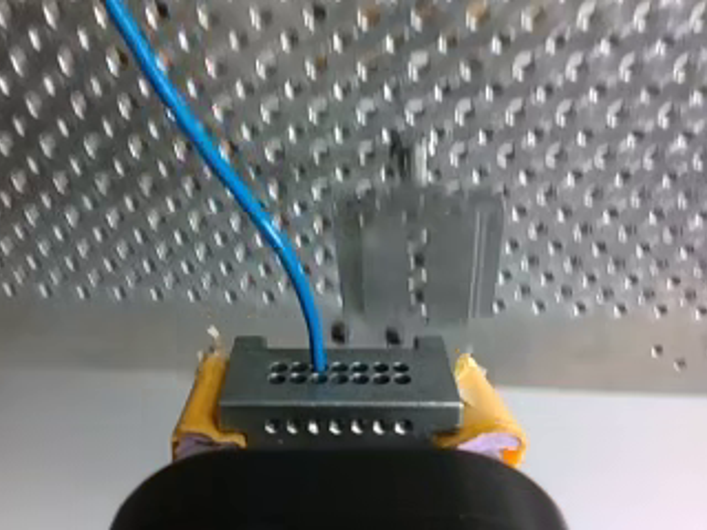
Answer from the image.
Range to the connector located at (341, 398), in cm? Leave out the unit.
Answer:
11.7
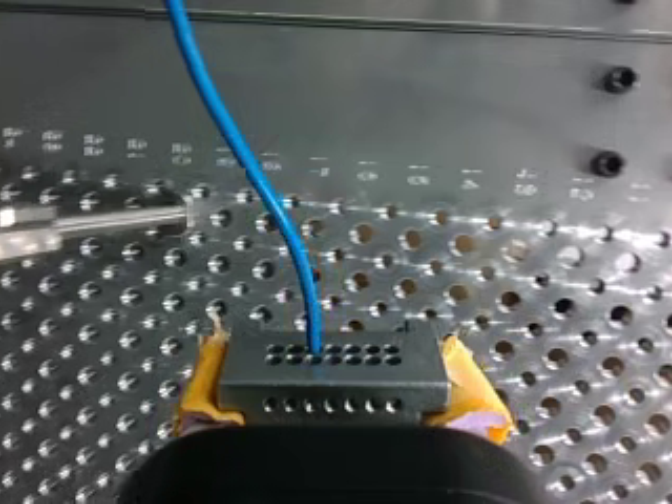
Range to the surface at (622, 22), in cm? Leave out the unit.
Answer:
22.8
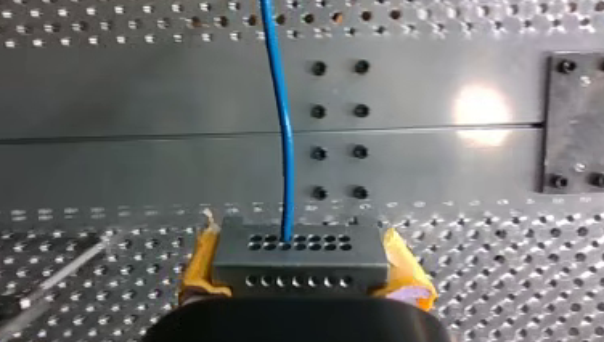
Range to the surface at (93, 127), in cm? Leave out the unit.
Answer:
35.0
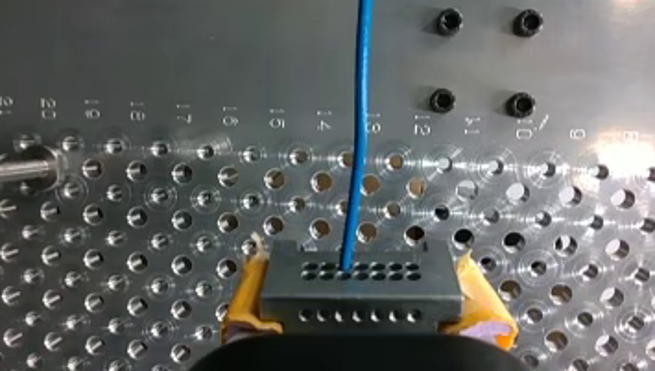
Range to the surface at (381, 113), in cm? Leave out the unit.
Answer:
22.5
